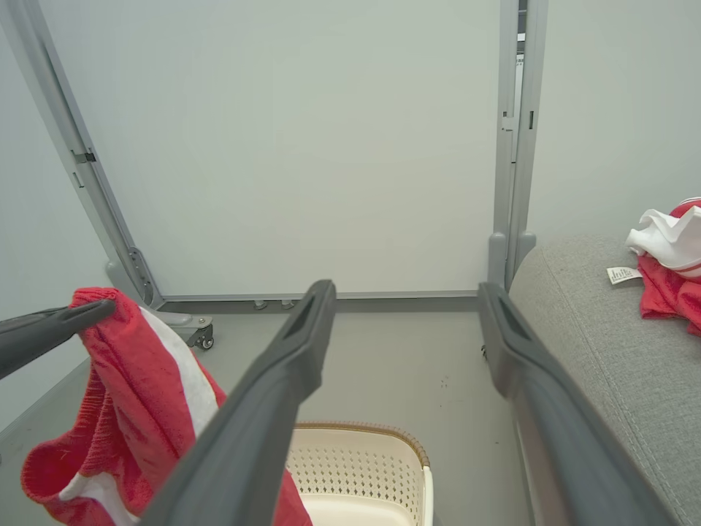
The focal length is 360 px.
Prompt: How far does the point at column 670, row 144 lie from the point of view of this shot?
[A] 97.9 centimetres
[B] 64.9 centimetres
[C] 43.0 centimetres
Response: B

Prompt: So how far away from us is the point at column 63, row 252 in this picture?
[A] 132.1 centimetres
[B] 83.2 centimetres
Response: B

Prompt: What's the depth to the point at column 372, row 261?
[A] 386.0 centimetres
[B] 92.2 centimetres
[C] 188.7 centimetres
Response: B

Prompt: How far back from the lens is the point at column 499, row 203?
[A] 169.5 centimetres
[B] 78.6 centimetres
Response: B

Prompt: Checking: how far is the point at column 125, row 434 from my camera right now?
[A] 24.0 centimetres
[B] 52.2 centimetres
Response: A

Prompt: What is the depth value of the point at column 453, row 488?
[A] 13.4 centimetres
[B] 111.5 centimetres
[C] 55.0 centimetres
[D] 27.1 centimetres
Response: C

Prompt: How far does the point at column 372, row 261 sit from the point at column 499, row 203?
[A] 34.1 centimetres
[B] 19.7 centimetres
[C] 6.6 centimetres
[D] 11.4 centimetres
Response: A

